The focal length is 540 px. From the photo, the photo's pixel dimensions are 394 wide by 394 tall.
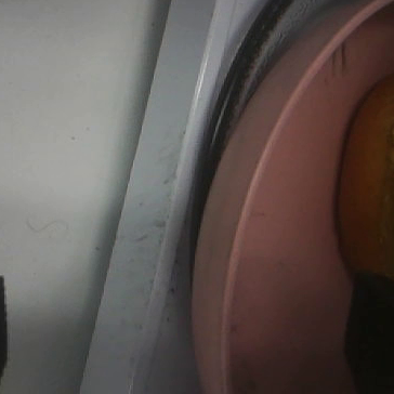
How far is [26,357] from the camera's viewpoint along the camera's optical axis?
0.18m

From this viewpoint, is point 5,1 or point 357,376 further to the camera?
point 5,1

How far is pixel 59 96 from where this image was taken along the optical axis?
0.18 m

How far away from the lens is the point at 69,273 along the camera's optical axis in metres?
0.19

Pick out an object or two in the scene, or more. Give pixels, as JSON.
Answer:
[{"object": "plate", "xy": [263, 259]}, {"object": "glass turntable", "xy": [263, 53]}]

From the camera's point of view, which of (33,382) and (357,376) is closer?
(357,376)

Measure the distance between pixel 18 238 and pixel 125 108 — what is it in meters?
0.06

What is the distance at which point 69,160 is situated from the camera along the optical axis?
7.21 inches

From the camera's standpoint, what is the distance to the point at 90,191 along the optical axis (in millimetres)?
189

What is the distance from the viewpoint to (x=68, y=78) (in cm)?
17.9

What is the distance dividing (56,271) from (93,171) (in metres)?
0.04

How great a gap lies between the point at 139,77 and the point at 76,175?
42 mm

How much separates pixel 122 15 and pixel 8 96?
0.05 meters

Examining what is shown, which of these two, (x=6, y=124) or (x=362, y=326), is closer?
(x=362, y=326)

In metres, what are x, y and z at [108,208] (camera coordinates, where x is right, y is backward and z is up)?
(-0.032, -0.194, -0.004)

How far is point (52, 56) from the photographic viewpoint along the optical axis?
0.17 metres

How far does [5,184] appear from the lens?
0.17 metres

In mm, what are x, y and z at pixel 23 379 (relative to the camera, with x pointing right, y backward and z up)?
(-58, -184, -61)
